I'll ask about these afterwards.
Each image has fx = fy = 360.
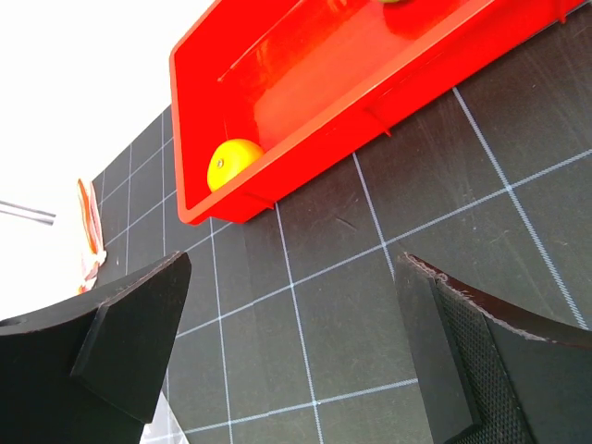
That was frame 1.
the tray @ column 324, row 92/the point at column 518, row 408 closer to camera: the point at column 518, row 408
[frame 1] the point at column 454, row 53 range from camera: 26.8 cm
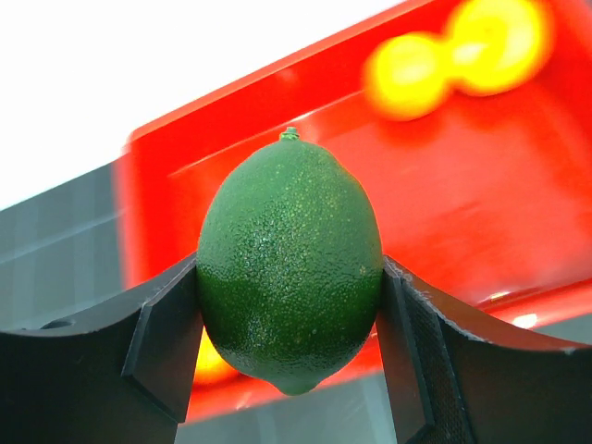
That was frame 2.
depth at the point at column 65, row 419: 6.3 cm
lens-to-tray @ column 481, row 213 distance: 33.0 cm
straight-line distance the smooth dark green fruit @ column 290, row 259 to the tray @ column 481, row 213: 28.3 cm
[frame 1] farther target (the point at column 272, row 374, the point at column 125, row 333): the point at column 272, row 374
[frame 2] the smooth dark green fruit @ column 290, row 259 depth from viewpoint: 10.6 cm
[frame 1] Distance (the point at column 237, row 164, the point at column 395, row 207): 16.6 cm
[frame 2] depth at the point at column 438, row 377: 8.5 cm
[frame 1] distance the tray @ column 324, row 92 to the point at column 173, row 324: 33.1 cm
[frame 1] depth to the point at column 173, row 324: 13.3 cm
